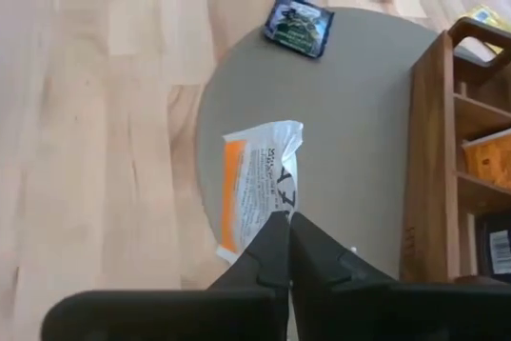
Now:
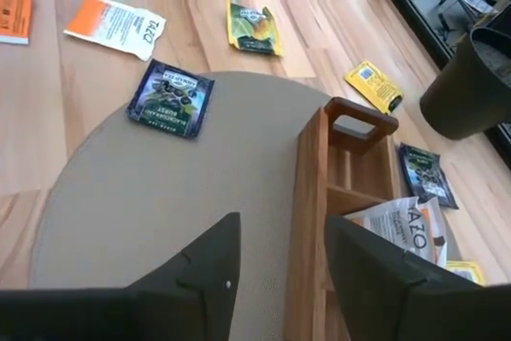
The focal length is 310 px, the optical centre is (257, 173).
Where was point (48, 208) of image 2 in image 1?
[205, 98]
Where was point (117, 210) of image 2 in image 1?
[258, 106]
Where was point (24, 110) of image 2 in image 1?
[183, 25]
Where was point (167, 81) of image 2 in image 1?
[294, 9]
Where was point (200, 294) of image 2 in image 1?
on the gripper
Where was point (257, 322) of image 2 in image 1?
[379, 212]
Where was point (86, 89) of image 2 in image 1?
[227, 12]
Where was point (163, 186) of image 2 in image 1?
[293, 93]
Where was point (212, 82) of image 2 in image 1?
[332, 14]
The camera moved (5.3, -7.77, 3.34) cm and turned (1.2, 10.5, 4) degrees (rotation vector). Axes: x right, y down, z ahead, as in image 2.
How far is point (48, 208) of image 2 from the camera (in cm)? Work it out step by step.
In image 1: (205, 98)
Lens distortion: small
With the camera's turn undone = (205, 98) rotated by (-1.2, -10.5, -4) degrees = (139, 107)
Disparity in y = 107 - 208 = -101 px
Pixels from centre = 107 - 173 = -66 px
Depth = (focal length · move down - pixels from centre · move ahead) / disparity = (310 · (-7.77) - (-66) · 3.34) / (-101) = (-2408.7 - (-220.44)) / (-101) = -2188.26 / (-101) = 21.7 cm
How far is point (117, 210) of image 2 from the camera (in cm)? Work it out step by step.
In image 1: (258, 106)
Lens distortion: small
With the camera's turn undone = (258, 106) rotated by (-1.2, -10.5, -4) degrees = (196, 114)
Disparity in y = 114 - 210 = -96 px
Pixels from centre = 114 - 173 = -59 px
Depth = (focal length · move down - pixels from centre · move ahead) / disparity = (310 · (-7.77) - (-59) · 3.34) / (-96) = (-2408.7 - (-197.06)) / (-96) = -2211.64 / (-96) = 23.0 cm
